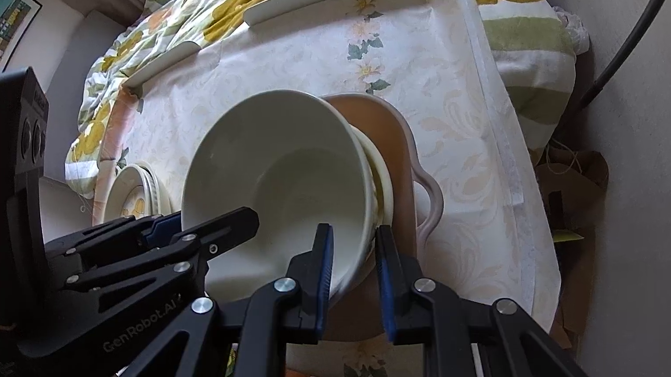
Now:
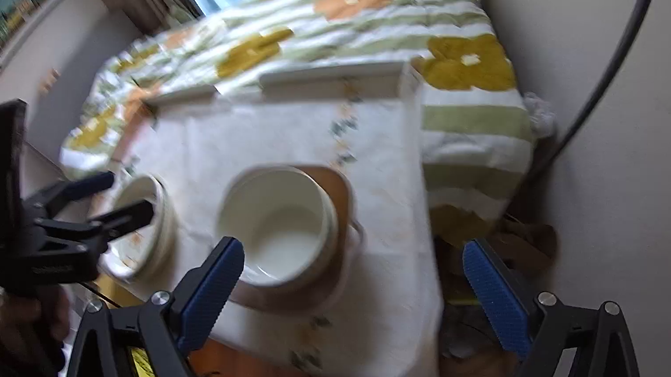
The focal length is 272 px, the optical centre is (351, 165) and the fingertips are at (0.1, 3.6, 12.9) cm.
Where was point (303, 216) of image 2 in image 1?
[323, 163]
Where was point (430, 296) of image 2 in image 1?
[541, 266]
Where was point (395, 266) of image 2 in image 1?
[474, 228]
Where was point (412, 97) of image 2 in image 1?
out of view
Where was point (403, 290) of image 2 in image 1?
[491, 261]
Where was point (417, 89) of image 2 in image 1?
out of view
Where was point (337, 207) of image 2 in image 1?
[382, 149]
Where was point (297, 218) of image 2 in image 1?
[314, 169]
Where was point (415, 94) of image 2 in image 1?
out of view
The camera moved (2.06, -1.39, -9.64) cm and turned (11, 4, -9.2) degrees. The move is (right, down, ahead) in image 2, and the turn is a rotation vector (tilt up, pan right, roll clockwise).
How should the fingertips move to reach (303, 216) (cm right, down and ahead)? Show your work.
Match in image 1: (323, 163)
Lens distortion: small
Corrected for the turn = (323, 163) rotated by (-11, -4, 9.2) degrees = (300, 210)
Disparity in y = 210 - 216 = -6 px, too small to triangulate
Estimated depth ≈ 27.0 cm
Right of the camera = (x - centre x) × depth / focal length = (303 - 351) × 27.0 / 272 = -4.8 cm
Down from the camera = (y - centre y) × depth / focal length = (216 - 165) × 27.0 / 272 = 5.1 cm
Offset = (right, down, depth) - fingertips = (-4.8, 5.1, 27.0) - (0.1, 3.6, 12.9) = (-4.9, 1.5, 14.1) cm
Between the fingers? no
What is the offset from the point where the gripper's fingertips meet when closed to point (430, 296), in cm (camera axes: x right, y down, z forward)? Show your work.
Match in image 1: (541, 266)
Lens distortion: too large to triangulate
Estimated depth ≈ 22.4 cm
Right of the camera ≈ 7.4 cm
Down from the camera ≈ 12.2 cm
Offset = (right, down, depth) - fingertips = (7.4, 12.2, 22.4) - (0.1, 3.6, 12.9) = (7.3, 8.6, 9.5) cm
Between the fingers? no
